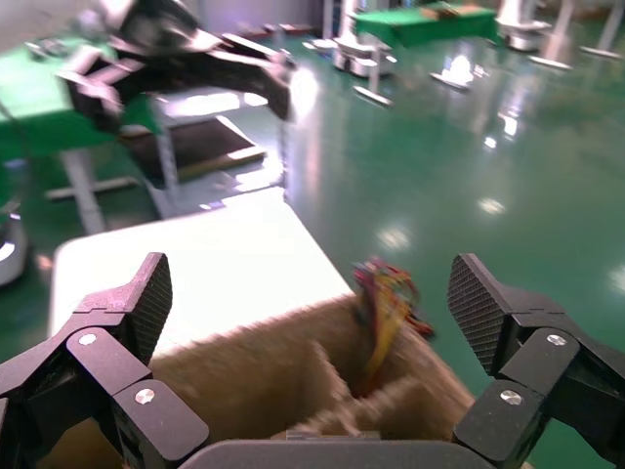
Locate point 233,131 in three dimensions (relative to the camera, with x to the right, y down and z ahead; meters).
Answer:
(-0.366, -0.476, 1.953)

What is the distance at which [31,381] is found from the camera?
3.30 inches

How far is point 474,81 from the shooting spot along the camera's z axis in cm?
398.7

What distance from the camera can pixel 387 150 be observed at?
282.9 cm

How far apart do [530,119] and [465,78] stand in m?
0.995

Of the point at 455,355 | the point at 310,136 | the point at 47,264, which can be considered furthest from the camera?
the point at 310,136

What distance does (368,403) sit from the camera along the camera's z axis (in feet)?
1.322

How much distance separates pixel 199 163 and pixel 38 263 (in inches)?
35.53

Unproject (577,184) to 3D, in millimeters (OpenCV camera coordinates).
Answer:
(1493, -284, 2513)

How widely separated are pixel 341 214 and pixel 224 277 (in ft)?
4.518

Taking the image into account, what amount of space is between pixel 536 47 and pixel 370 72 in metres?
2.120

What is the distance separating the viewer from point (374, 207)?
7.476ft

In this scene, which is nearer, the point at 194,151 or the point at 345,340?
the point at 345,340

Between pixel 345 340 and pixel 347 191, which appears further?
pixel 347 191

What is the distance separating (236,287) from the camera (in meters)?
0.870

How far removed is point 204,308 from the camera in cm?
82.2

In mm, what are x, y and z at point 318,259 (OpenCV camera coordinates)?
(12, 56, 955)

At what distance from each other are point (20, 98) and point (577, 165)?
288.3 cm

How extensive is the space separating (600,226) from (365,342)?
2.168 metres

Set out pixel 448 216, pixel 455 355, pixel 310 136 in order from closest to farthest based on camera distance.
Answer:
1. pixel 455 355
2. pixel 448 216
3. pixel 310 136

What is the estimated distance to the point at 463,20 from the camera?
11.086 feet

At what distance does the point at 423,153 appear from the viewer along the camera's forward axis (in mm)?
2798

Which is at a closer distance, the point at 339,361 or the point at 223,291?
the point at 339,361
